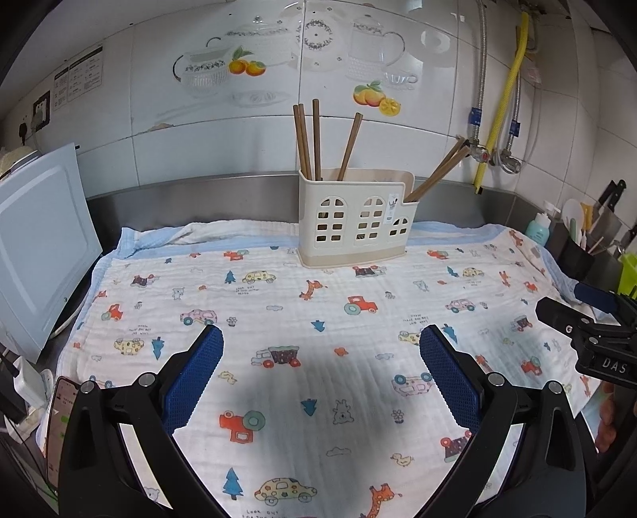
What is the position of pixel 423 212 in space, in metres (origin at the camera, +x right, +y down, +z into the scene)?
(0.236, -0.104, 0.525)

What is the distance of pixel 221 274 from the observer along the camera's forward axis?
361 mm

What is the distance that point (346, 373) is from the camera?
243mm

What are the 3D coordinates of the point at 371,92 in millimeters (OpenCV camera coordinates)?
(95, -311, 380)

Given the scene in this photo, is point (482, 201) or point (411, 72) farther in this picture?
point (482, 201)

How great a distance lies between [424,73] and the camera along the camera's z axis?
0.36 m

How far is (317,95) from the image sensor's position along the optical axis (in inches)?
14.62

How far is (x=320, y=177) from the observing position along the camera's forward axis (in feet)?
1.18

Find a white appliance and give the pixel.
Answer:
[36,255]

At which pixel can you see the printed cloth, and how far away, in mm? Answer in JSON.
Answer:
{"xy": [319, 319], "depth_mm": 305}

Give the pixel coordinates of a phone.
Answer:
[62, 422]

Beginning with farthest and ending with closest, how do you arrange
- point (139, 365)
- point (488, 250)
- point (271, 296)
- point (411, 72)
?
point (488, 250) > point (411, 72) > point (271, 296) > point (139, 365)

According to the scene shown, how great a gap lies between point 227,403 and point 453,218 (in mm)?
606

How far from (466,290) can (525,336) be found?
0.450 feet

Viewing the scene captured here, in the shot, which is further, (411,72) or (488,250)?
(488,250)

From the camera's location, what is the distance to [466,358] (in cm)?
7.7

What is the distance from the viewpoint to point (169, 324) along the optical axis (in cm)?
27.0

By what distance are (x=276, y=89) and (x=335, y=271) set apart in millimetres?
334

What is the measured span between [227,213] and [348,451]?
427 millimetres

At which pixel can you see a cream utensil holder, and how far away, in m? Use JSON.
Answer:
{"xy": [354, 219], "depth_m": 0.354}

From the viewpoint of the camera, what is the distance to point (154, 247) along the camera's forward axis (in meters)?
0.40
